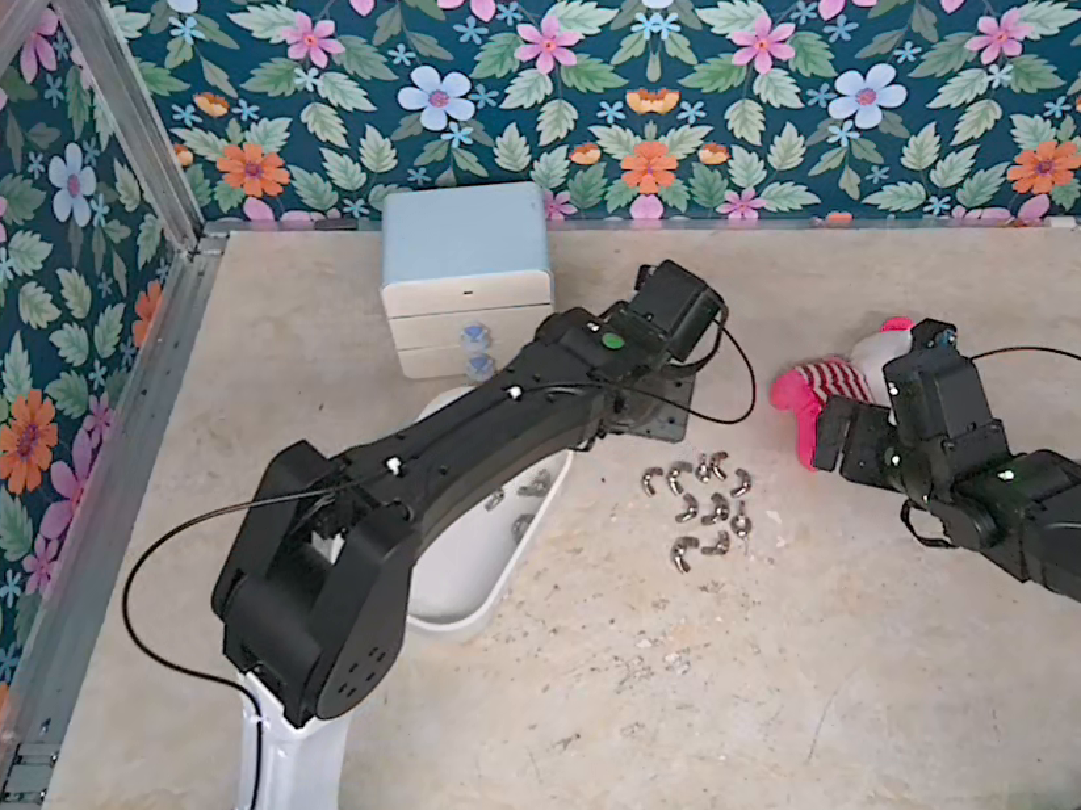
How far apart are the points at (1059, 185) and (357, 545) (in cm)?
106.3
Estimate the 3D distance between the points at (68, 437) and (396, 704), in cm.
47.3
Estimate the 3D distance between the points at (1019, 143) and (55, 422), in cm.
114.0
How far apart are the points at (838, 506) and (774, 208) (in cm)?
43.1
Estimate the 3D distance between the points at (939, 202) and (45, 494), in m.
1.092
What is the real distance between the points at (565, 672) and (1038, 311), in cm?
69.7
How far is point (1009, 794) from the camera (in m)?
0.811
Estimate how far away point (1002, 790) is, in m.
0.812
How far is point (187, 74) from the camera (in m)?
1.093
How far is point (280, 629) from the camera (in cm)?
50.8
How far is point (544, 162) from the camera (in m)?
1.190
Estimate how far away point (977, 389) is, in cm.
67.9
